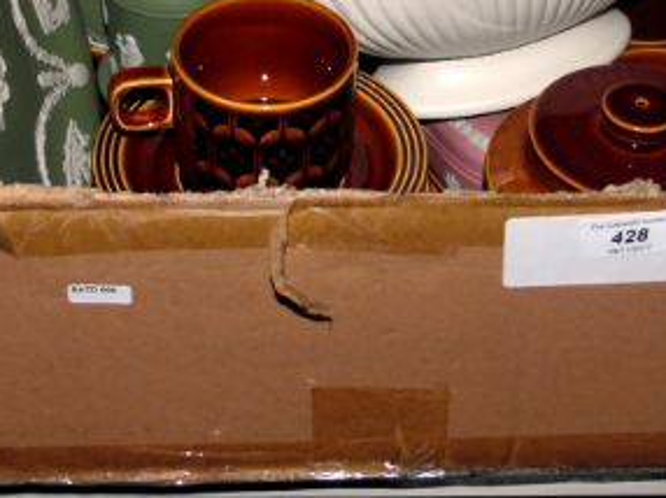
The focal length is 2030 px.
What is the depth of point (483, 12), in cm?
93.5
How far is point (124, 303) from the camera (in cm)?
83.5
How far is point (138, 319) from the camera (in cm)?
84.1
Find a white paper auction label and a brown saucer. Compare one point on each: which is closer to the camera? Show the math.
White paper auction label: pixel (627, 247), depth ≈ 82.2 cm
Brown saucer: pixel (371, 154), depth ≈ 95.1 cm
Compare the depths: 82.2 < 95.1
Answer: white paper auction label
